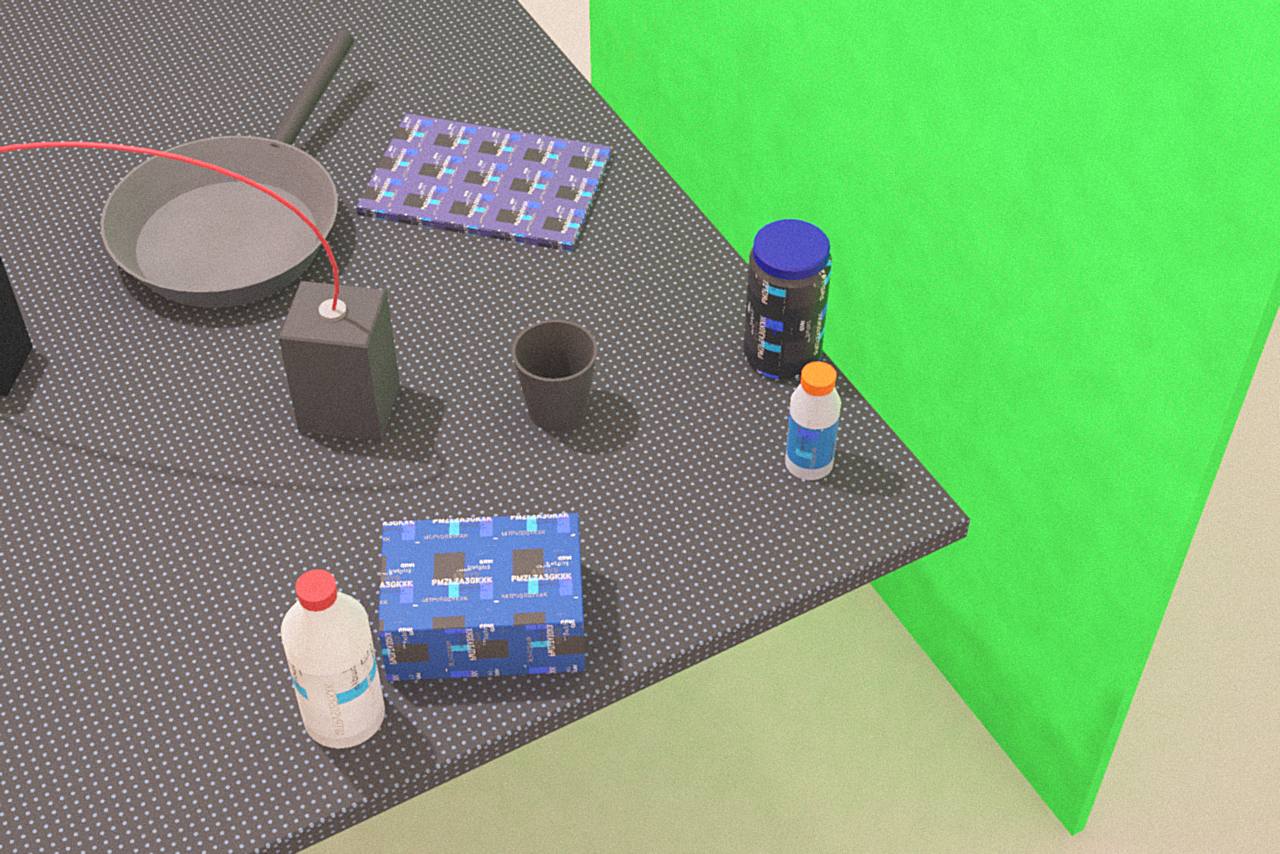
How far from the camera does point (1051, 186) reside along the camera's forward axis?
1.852 meters

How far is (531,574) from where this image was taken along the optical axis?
150.3 centimetres

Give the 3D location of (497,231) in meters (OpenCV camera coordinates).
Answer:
(-0.148, -0.204, 1.876)

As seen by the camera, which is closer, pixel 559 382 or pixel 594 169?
pixel 559 382

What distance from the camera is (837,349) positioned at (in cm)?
243.0

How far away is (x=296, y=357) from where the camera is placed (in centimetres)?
162.4

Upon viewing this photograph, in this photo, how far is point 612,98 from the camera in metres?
2.804

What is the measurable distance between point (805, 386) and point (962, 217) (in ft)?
1.725

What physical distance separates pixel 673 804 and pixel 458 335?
86.3 centimetres

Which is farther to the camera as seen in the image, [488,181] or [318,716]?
[488,181]

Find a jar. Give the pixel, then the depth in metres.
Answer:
(786, 298), 1.662 metres

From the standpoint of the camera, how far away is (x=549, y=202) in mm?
1905

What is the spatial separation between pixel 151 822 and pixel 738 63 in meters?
1.340

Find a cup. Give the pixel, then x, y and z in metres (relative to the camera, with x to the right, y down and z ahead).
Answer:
(555, 360), at (-0.080, -0.063, 1.715)

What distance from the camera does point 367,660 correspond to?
141.8 cm

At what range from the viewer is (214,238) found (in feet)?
6.160

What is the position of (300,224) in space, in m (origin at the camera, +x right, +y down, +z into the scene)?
(-0.357, -0.213, 1.892)

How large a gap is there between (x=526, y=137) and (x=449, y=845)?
37.09 inches

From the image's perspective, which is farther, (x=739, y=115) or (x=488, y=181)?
(x=739, y=115)
